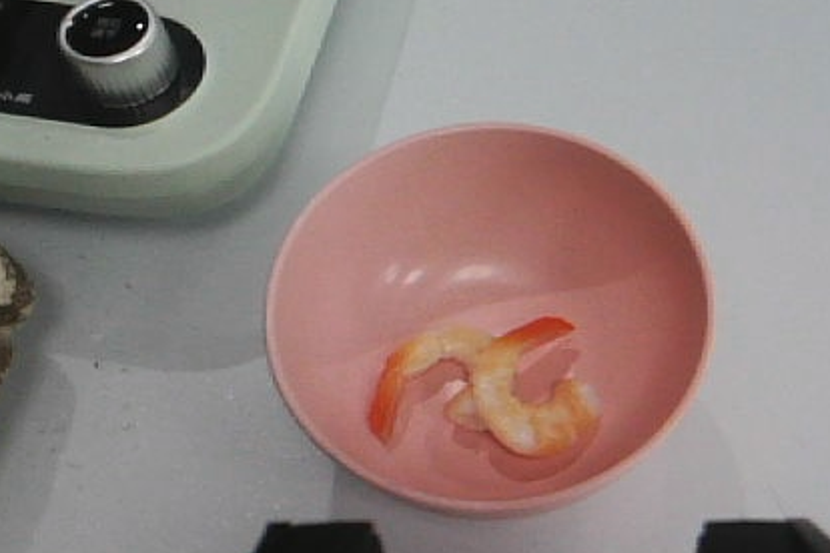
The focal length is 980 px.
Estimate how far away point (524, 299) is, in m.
0.347
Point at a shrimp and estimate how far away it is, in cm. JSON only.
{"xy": [458, 343], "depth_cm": 33.7}
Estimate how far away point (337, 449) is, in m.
0.271
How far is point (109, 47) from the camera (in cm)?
31.8
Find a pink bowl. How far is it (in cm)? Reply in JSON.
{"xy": [490, 227], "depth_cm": 34.2}
